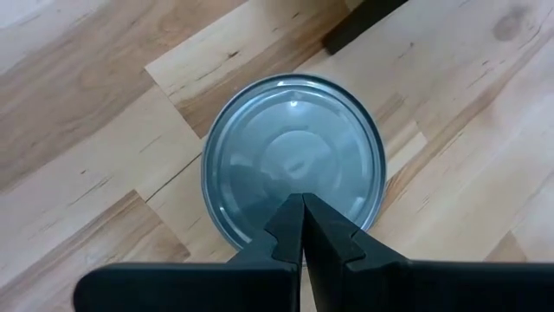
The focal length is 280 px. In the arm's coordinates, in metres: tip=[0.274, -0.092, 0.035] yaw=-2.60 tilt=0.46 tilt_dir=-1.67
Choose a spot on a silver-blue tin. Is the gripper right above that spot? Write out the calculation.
Silver-blue tin: pixel (293, 165)
Going straight down, the gripper lands at: (274, 194)
Gap right in the image ≈ 0.003 m
Gap up in the image ≈ 0.016 m
Image right, in the arm's axes = (cos(yaw), sin(yaw)) = (cos(-2.60), sin(-2.60)) = (-0.857, -0.516)
Image up, in the arm's axes = (-sin(yaw), cos(yaw)) = (0.516, -0.857)
Move = gap right * image right + gap up * image up = 0.003 * (-0.857, -0.516) + 0.016 * (0.516, -0.857) = (0.006, -0.015) m
Target = tip + move = (0.274, -0.092) + (0.006, -0.015) = (0.280, -0.107) m
Length of the move = sqrt(0.006^2 + (-0.015)^2) = 0.016 m
Lined up (within 0.02 m)? 0.016 < 0.02, so yes
